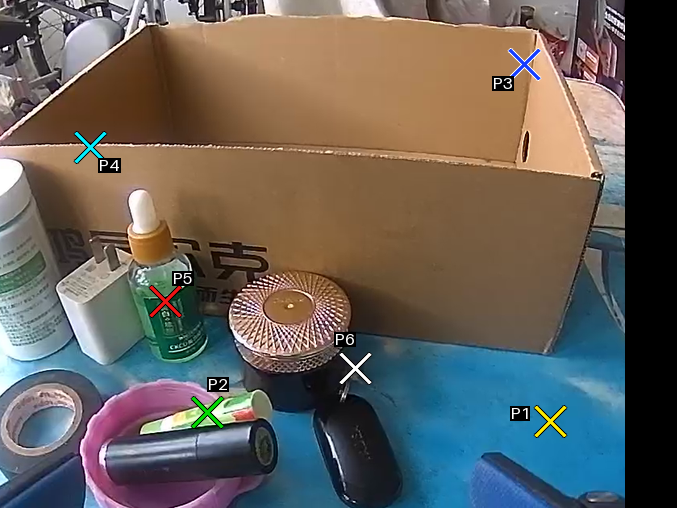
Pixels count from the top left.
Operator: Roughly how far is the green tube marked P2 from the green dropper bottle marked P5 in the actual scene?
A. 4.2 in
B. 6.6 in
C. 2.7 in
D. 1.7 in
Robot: C.
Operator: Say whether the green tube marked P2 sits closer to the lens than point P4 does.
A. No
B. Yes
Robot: B.
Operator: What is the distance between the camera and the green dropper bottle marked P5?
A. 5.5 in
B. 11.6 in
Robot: B.
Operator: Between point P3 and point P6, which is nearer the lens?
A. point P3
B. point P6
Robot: B.
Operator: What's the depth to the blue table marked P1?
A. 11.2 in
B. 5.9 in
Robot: A.
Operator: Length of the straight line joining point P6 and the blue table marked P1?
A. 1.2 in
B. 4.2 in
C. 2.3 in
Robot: B.
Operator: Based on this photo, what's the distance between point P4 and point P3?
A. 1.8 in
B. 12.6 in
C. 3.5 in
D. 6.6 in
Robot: B.
